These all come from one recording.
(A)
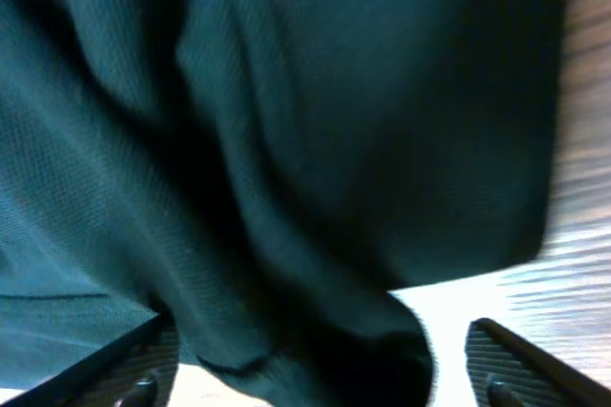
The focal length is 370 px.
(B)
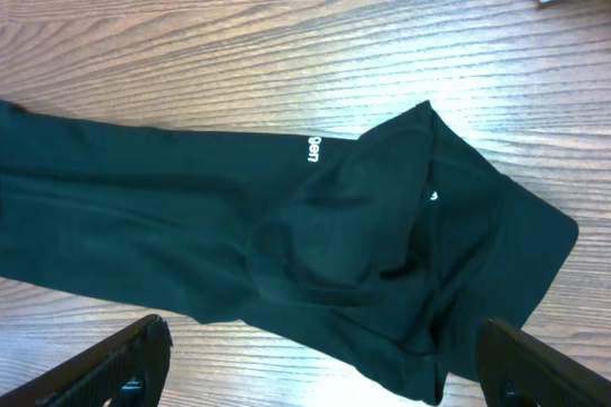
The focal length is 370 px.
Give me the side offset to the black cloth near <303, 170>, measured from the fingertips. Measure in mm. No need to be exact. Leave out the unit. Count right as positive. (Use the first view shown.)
-4
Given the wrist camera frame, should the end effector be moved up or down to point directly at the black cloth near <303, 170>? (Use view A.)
up
